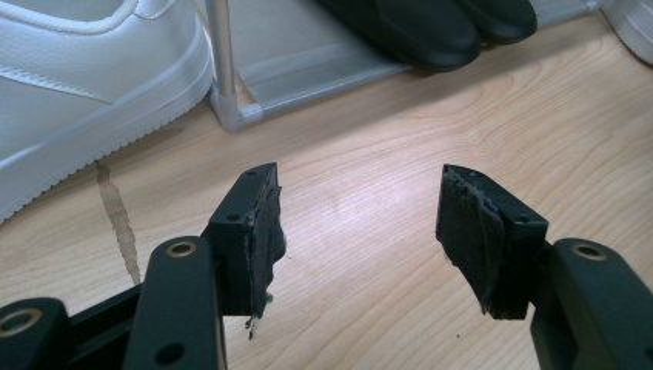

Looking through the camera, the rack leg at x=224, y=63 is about 17.7cm away.
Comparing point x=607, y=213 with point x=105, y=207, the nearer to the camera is point x=105, y=207.
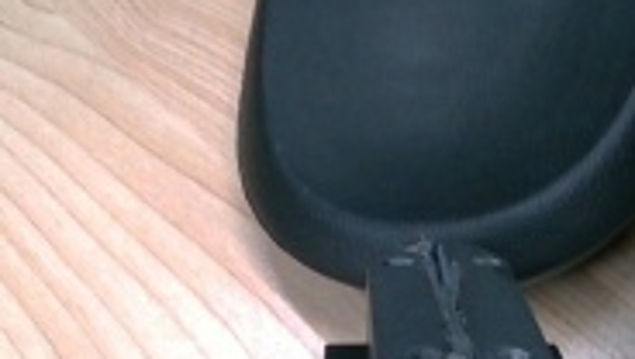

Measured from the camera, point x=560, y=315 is 13.5cm away.
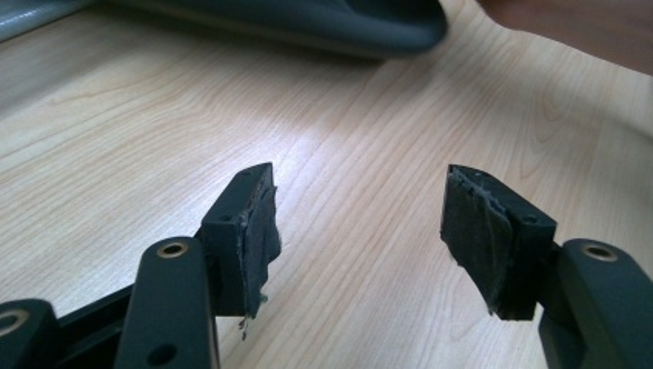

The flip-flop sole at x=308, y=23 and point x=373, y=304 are 15.6cm apart.
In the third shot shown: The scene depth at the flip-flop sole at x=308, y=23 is 18.9cm.
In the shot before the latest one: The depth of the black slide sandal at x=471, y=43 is 14.4cm.
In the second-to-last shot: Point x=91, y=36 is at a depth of 21.8cm.
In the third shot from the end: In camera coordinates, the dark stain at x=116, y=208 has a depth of 18.8cm.
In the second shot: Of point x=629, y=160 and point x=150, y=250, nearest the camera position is point x=629, y=160.
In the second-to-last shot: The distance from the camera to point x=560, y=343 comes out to 13.2cm.
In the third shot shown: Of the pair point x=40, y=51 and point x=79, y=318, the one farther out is point x=40, y=51.
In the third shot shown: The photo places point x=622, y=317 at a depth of 5.3cm.
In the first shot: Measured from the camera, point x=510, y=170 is 26.3cm away.
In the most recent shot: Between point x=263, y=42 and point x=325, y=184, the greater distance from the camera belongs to point x=263, y=42.
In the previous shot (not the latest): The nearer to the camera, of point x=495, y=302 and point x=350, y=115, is point x=495, y=302.
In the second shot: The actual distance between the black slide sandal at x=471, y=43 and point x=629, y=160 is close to 3.8cm.
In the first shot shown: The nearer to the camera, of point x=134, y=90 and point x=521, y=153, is point x=134, y=90.
